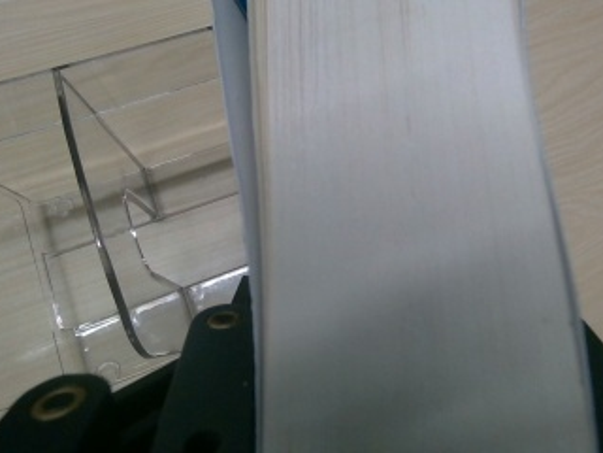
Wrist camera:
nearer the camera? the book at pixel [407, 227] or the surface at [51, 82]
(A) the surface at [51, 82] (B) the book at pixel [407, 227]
B
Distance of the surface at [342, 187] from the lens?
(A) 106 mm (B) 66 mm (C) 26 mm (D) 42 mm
B
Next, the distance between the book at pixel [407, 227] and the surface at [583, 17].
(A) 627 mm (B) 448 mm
B
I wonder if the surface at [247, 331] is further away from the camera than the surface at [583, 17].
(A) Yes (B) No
B
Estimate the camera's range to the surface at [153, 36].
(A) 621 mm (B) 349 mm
B
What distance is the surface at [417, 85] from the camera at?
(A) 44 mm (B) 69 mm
B
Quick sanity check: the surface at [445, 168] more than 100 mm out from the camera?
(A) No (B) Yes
A
